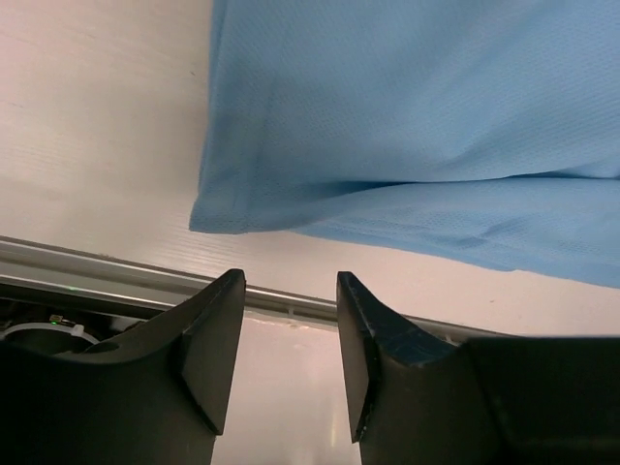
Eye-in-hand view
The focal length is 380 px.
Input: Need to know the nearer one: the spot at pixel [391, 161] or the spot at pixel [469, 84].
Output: the spot at pixel [469, 84]
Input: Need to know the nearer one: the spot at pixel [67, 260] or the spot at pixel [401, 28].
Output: the spot at pixel [401, 28]
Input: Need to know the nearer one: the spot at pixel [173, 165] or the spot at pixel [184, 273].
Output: the spot at pixel [173, 165]
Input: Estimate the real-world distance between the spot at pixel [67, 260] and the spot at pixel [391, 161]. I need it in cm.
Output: 20.1 centimeters
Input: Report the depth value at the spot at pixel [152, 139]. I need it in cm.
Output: 16.8 centimeters
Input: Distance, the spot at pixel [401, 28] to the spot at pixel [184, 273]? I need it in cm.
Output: 18.4 centimeters
